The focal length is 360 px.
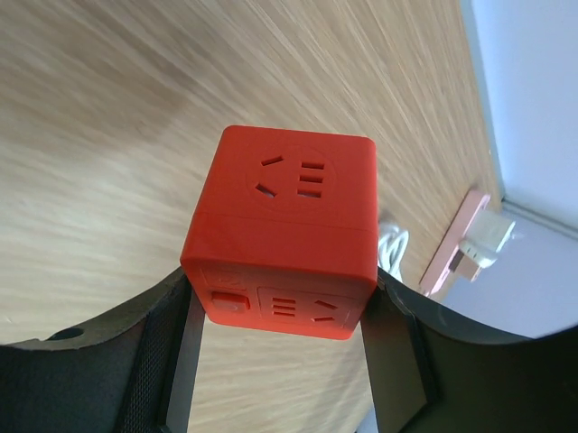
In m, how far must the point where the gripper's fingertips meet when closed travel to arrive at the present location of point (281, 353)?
0.299

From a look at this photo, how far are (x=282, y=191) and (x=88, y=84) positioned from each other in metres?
0.113

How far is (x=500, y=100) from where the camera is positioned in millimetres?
486

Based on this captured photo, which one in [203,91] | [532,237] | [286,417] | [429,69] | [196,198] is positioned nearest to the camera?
[203,91]

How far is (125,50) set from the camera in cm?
16.1

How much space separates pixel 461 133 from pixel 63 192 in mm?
466

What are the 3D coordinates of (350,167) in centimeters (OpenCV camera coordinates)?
(2.0, -1.7, 11.6)

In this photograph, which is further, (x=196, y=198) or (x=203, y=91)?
(x=196, y=198)

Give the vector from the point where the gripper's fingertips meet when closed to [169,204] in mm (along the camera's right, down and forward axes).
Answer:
(-70, -27, 66)

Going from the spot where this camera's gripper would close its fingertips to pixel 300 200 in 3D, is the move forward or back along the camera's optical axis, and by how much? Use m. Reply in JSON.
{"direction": "back", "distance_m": 0.042}

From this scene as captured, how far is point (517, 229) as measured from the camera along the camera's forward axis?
867 mm

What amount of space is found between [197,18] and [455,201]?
528mm

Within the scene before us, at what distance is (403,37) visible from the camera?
293 millimetres

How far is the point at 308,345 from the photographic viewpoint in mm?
455

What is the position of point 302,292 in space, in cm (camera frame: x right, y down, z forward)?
(0.4, 2.2, 10.5)

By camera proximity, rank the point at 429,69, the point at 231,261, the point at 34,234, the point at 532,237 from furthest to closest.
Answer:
the point at 532,237, the point at 429,69, the point at 34,234, the point at 231,261

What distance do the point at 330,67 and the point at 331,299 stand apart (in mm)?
198

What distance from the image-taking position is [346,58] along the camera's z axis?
0.850 ft

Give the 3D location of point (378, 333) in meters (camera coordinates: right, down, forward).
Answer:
(0.027, 0.035, 0.109)

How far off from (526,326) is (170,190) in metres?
0.894

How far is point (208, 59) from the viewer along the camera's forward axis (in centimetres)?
18.9

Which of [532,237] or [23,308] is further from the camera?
[532,237]

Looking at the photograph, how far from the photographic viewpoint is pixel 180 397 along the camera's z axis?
0.104 metres

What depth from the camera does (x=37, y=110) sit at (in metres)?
0.149

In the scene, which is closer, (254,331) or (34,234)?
(34,234)

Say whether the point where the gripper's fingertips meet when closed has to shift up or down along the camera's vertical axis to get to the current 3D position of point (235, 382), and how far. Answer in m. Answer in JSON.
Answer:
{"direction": "down", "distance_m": 0.155}

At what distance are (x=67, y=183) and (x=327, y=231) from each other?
0.457 ft
